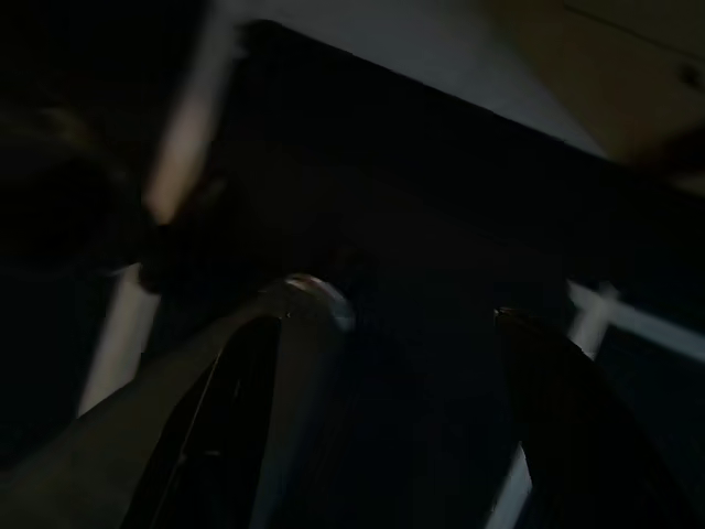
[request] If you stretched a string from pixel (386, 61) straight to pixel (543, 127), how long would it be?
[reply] 24.4 centimeters
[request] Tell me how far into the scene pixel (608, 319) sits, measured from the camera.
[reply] 60.2 centimeters
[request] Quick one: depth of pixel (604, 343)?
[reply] 59.9 centimeters
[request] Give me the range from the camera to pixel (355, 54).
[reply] 64.0 centimeters
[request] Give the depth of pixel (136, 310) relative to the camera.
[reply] 64.7 centimeters
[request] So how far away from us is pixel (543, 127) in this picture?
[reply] 63.1 centimeters
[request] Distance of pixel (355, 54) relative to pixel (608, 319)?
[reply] 51.2 centimeters
